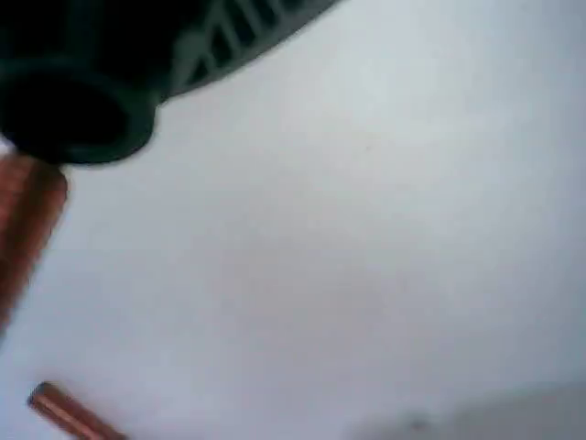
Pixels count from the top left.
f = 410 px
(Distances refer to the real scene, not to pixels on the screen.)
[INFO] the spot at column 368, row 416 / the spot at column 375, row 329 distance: 7cm.
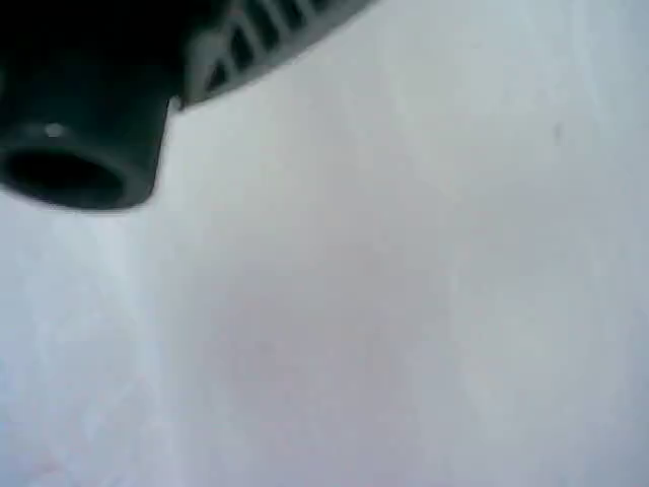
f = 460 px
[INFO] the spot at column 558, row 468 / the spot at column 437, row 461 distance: 6cm.
